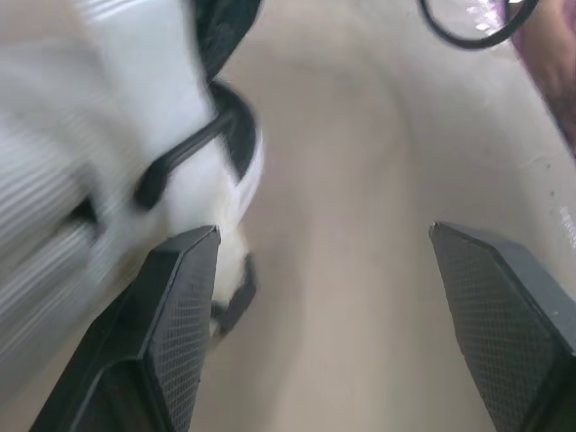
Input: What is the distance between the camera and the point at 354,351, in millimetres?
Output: The point at 354,351 sits about 129mm away.
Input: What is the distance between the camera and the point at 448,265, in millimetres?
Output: The point at 448,265 sits about 92mm away.
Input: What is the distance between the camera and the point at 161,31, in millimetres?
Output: The point at 161,31 sits about 78mm away.
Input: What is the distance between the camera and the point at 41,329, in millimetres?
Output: The point at 41,329 sits about 68mm away.
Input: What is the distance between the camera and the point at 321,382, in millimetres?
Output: The point at 321,382 sits about 121mm away.
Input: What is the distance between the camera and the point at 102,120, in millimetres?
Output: The point at 102,120 sits about 71mm away.
